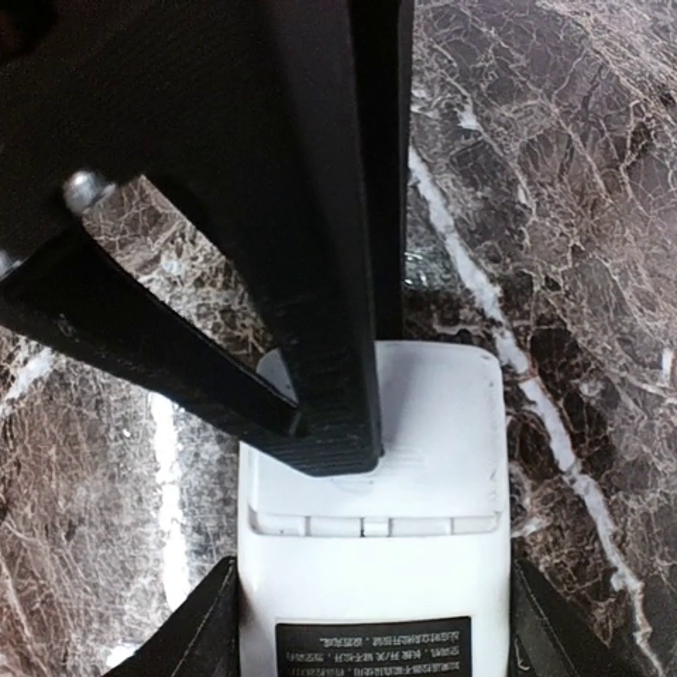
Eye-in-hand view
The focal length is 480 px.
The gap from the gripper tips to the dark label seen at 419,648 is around 19 mm.
